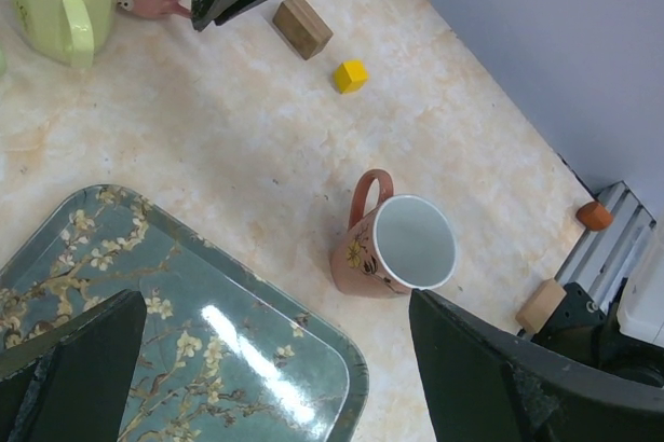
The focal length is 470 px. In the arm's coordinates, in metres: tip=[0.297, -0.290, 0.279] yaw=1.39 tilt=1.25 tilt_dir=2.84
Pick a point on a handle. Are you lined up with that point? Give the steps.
Handle: pixel (380, 176)
Going straight down, the gripper lands at: (168, 372)
Gap right in the picture ~ 0.160 m
Gap up in the picture ~ 0.165 m
Picture right, in the arm's axes = (cos(yaw), sin(yaw)) = (cos(1.39), sin(1.39)) = (0.180, 0.984)
Picture up, in the arm's axes = (-sin(yaw), cos(yaw)) = (-0.984, 0.180)
Move = gap right * picture right + gap up * picture up = 0.160 * (0.180, 0.984) + 0.165 * (-0.984, 0.180) = (-0.134, 0.187) m
Goal = tip + move = (0.297, -0.290) + (-0.134, 0.187) = (0.163, -0.103) m
Length of the move = sqrt((-0.134)**2 + 0.187**2) = 0.230 m
Lined up (within 0.02 m)? 0.230 >= 0.02, so no
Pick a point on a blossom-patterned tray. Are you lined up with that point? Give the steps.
Blossom-patterned tray: pixel (246, 400)
Going straight down, the gripper lands at: (168, 372)
Gap right in the picture ~ 0.067 m
Gap up in the picture ~ -0.020 m
Picture right, in the arm's axes = (cos(yaw), sin(yaw)) = (cos(1.39), sin(1.39)) = (0.180, 0.984)
Picture up, in the arm's axes = (-sin(yaw), cos(yaw)) = (-0.984, 0.180)
Move = gap right * picture right + gap up * picture up = 0.067 * (0.180, 0.984) + (-0.020) * (-0.984, 0.180) = (0.032, 0.062) m
Goal = tip + move = (0.297, -0.290) + (0.032, 0.062) = (0.329, -0.228) m
Length of the move = sqrt(0.032**2 + 0.062**2) = 0.070 m
Lined up (within 0.02 m)? 0.070 >= 0.02, so no
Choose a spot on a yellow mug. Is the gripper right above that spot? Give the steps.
Yellow mug: pixel (63, 10)
Going straight down, the gripper lands at: (168, 372)
Gap right in the picture ~ -0.110 m
Gap up in the picture ~ 0.245 m
Picture right, in the arm's axes = (cos(yaw), sin(yaw)) = (cos(1.39), sin(1.39)) = (0.180, 0.984)
Picture up, in the arm's axes = (-sin(yaw), cos(yaw)) = (-0.984, 0.180)
Move = gap right * picture right + gap up * picture up = -0.110 * (0.180, 0.984) + 0.245 * (-0.984, 0.180) = (-0.261, -0.064) m
Goal = tip + move = (0.297, -0.290) + (-0.261, -0.064) = (0.036, -0.354) m
Length of the move = sqrt((-0.261)**2 + (-0.064)**2) = 0.269 m
Lined up (within 0.02 m)? 0.269 >= 0.02, so no
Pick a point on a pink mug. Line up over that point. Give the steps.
Pink mug: pixel (396, 254)
Going straight down, the gripper lands at: (168, 372)
Gap right in the picture ~ 0.194 m
Gap up in the picture ~ 0.108 m
Picture right, in the arm's axes = (cos(yaw), sin(yaw)) = (cos(1.39), sin(1.39)) = (0.180, 0.984)
Picture up, in the arm's axes = (-sin(yaw), cos(yaw)) = (-0.984, 0.180)
Move = gap right * picture right + gap up * picture up = 0.194 * (0.180, 0.984) + 0.108 * (-0.984, 0.180) = (-0.071, 0.210) m
Goal = tip + move = (0.297, -0.290) + (-0.071, 0.210) = (0.226, -0.080) m
Length of the move = sqrt((-0.071)**2 + 0.210**2) = 0.222 m
Lined up before moving (within 0.02 m)? 0.222 >= 0.02, so no
